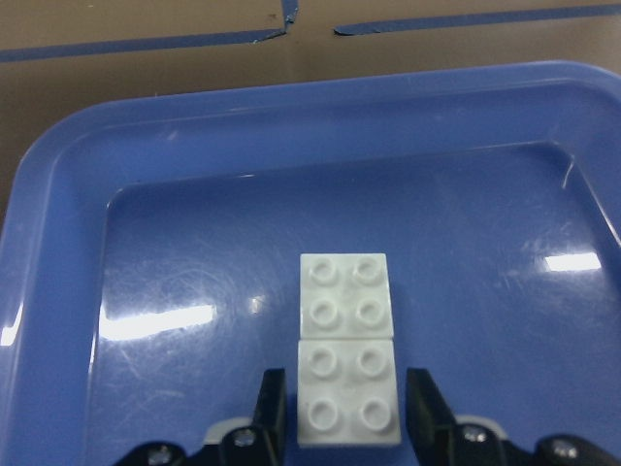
Prompt: Side offset from my fingertips to the large shallow blue plastic tray at (58, 243)? Tell me briefly.
Response: Around 109 millimetres to the left.

Prompt: In the wrist camera's image, what's the vertical gap between the large shallow blue plastic tray at (58, 243) and the gripper's pointing direction? Tell me briefly.
Response: Target offset 52 millimetres up.

